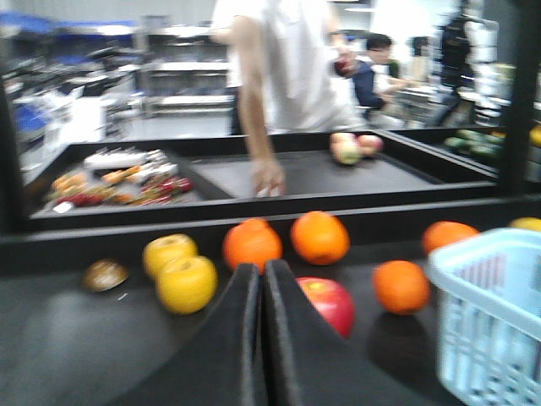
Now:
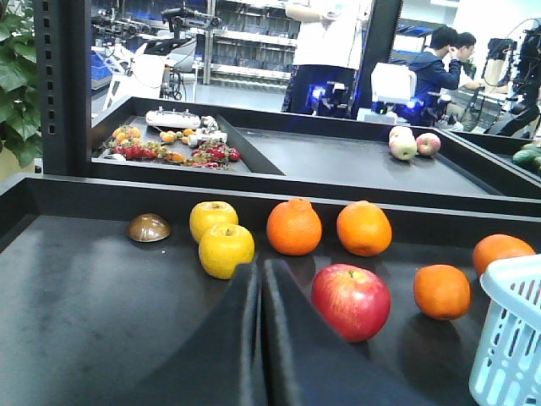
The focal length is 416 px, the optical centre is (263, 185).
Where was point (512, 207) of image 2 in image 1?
[453, 194]
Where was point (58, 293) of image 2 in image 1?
[14, 362]
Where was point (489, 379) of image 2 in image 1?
[455, 365]
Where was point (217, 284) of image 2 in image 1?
[183, 320]
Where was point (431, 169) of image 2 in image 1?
[375, 169]
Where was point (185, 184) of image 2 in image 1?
[137, 224]
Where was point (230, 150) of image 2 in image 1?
[180, 182]
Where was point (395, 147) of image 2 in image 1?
[336, 153]
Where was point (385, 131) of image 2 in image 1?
[326, 139]
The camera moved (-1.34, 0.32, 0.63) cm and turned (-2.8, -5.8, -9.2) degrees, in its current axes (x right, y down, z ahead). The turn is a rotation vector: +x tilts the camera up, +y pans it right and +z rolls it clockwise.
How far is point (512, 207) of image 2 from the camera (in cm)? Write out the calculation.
In image 1: (453, 194)
Lens distortion: small
Corrected for the turn = (453, 194) rotated by (2.8, 5.8, 9.2) degrees = (503, 209)
Disparity in x = 503 - 512 = -9 px, too small to triangulate
Depth ≈ 94.4 cm
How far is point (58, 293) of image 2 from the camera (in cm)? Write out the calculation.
In image 1: (14, 362)
Lens distortion: small
Corrected for the turn = (14, 362) rotated by (2.8, 5.8, 9.2) degrees = (50, 294)
Disparity in x = 50 - 58 = -8 px, too small to triangulate
Depth ≈ 53.5 cm
